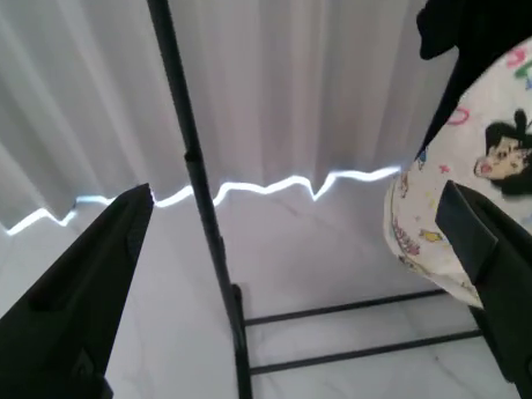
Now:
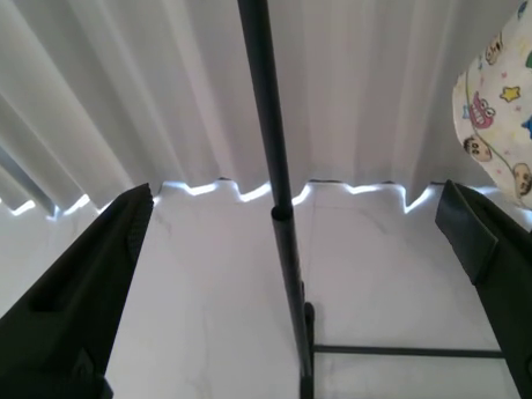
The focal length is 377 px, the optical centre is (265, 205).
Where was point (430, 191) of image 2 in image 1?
[332, 179]
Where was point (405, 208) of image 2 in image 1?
[313, 197]
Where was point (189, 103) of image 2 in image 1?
[98, 111]
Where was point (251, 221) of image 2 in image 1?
[172, 221]
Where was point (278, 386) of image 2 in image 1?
[215, 362]
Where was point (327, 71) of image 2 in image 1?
[227, 73]
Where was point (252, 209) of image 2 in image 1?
[172, 213]
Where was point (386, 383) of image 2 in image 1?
[312, 340]
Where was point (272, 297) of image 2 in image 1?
[200, 286]
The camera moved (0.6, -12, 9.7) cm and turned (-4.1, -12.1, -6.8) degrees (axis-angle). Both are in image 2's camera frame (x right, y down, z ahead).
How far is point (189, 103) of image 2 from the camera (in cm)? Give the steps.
Same point in image 1: (98, 111)
Lens distortion: small
Without the rotation = (98, 111) rotated by (4.1, 12.1, 6.8) degrees = (197, 75)
Disparity in y = 75 - 103 = -28 px
Pixels from centre = 75 - 205 = -130 px
Depth = (focal length × move down - pixels from centre × move ahead) / disparity = (377 × (-12) - (-130) × 9.7) / (-28) = (-4524 - (-1261)) / (-28) = -3263 / (-28) = 116.5 cm
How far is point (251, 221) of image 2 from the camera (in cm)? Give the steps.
Same point in image 1: (172, 221)
Lens distortion: small
Without the rotation = (172, 221) rotated by (4.1, 12.1, 6.8) degrees = (254, 188)
Disparity in y = 188 - 221 = -33 px
Pixels from centre = 188 - 205 = -17 px
Depth = (focal length × move down - pixels from centre × move ahead) / disparity = (377 × (-12) - (-17) × 9.7) / (-33) = (-4524 - (-164.9)) / (-33) = -4359.1 / (-33) = 132.1 cm
